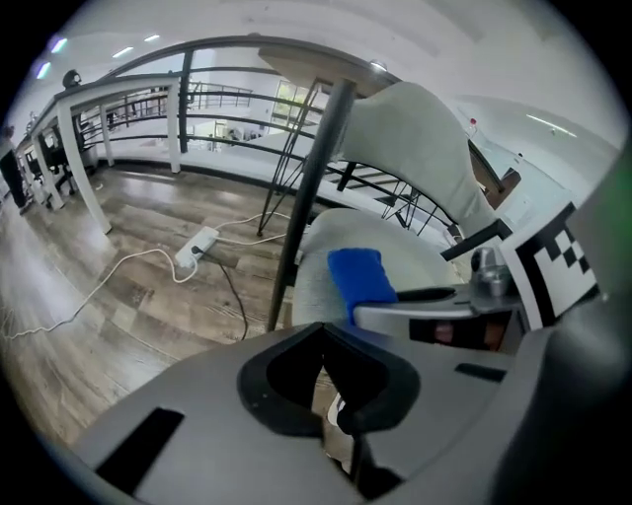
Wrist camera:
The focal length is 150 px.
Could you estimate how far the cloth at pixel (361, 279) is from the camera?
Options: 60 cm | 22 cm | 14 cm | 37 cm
14 cm
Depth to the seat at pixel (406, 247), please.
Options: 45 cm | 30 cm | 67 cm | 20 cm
30 cm
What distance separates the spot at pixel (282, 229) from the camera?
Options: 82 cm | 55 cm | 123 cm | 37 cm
82 cm
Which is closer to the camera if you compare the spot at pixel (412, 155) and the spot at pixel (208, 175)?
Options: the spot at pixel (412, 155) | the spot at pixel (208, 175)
the spot at pixel (412, 155)
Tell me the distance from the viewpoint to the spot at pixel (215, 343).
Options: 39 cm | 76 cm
39 cm
